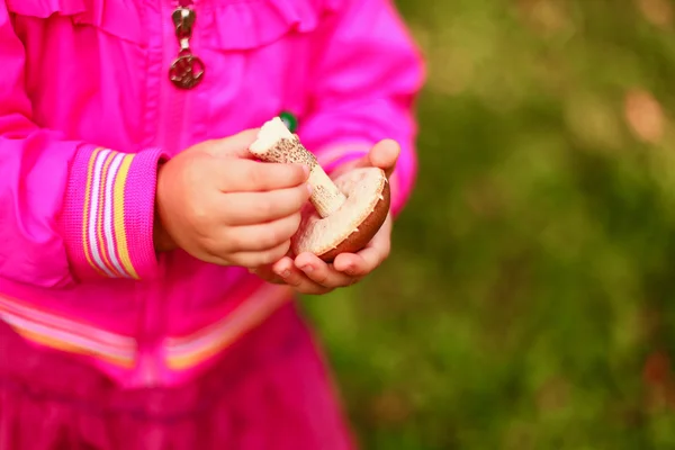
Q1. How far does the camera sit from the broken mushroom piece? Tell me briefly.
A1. 23.3 in or so.

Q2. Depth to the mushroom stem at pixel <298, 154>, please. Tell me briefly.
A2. Somewhere near 22.8 in.

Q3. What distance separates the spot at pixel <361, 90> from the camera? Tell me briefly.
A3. The spot at pixel <361, 90> sits about 27.9 in away.

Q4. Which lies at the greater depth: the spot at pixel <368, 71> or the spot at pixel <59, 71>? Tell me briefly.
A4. The spot at pixel <368, 71> is further away.

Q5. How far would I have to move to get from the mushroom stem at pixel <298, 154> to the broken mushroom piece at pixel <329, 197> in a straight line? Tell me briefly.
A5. They're about 1.1 in apart.

